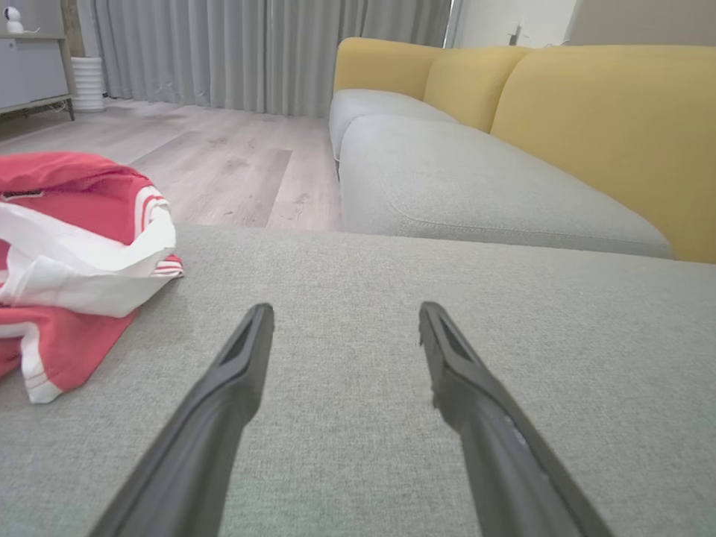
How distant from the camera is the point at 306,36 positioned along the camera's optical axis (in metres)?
3.161

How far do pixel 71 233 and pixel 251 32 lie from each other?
358.6 centimetres

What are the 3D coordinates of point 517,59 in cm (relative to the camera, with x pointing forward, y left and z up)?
(148.0, -63.0, 82.9)

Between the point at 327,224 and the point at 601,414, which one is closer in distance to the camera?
the point at 601,414

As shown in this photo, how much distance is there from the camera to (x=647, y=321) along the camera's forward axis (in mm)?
303

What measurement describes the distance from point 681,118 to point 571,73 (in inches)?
17.85

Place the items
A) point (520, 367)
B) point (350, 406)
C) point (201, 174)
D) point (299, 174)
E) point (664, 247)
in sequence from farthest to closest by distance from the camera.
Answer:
point (299, 174) > point (201, 174) > point (664, 247) > point (520, 367) > point (350, 406)

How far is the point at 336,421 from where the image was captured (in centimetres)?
18.9

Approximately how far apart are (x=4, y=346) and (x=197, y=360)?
102mm

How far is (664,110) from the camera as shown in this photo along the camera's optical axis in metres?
0.769

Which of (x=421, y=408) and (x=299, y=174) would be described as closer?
(x=421, y=408)

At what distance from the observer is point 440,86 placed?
2.231 metres

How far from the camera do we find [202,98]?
3313mm

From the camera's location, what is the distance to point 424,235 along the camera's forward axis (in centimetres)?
60.0

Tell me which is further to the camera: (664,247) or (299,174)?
(299,174)

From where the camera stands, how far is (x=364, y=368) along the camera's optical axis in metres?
0.222

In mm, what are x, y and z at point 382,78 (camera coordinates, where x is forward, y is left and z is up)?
(2571, -171, 1309)

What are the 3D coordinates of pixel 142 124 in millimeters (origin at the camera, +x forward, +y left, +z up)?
(2435, 1464, 981)

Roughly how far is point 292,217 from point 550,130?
2.932ft

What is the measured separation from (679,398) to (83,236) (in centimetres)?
39.3

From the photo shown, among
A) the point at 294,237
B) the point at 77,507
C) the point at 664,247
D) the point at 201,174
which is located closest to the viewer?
the point at 77,507

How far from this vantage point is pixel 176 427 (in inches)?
2.53

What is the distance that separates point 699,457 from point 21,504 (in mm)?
336
